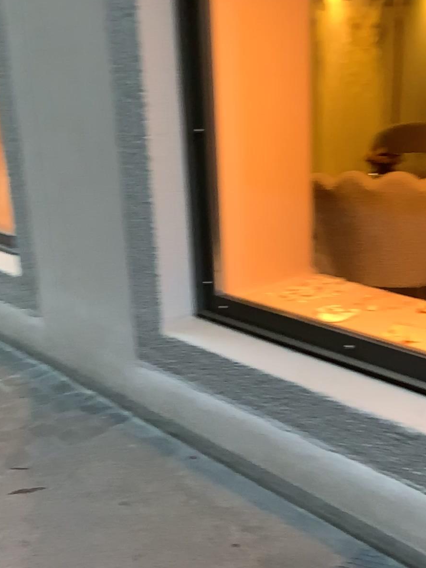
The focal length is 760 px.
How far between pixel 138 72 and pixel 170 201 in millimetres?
387

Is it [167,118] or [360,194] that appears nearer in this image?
[167,118]

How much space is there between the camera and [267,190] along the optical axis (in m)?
2.55

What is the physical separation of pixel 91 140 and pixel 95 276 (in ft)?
1.54

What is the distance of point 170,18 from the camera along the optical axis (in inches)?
88.7

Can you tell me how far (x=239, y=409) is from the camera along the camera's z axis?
2.20 meters

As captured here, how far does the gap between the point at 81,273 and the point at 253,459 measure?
3.23 ft

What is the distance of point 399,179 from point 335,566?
1.84 m

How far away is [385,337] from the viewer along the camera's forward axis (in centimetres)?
198

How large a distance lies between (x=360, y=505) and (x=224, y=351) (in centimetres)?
61

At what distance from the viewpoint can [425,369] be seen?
1854 millimetres

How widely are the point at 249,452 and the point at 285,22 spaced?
136 cm

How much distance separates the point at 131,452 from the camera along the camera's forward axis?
2.46 meters

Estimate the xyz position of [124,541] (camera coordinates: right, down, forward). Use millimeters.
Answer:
(-231, 670, 1975)

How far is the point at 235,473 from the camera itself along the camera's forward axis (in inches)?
88.4

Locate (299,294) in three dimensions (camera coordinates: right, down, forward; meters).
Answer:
(0.28, 0.03, 2.47)

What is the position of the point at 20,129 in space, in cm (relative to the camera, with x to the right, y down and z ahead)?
(-70, -56, 286)

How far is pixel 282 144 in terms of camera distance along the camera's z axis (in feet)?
8.38

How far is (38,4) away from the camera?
2.57 m
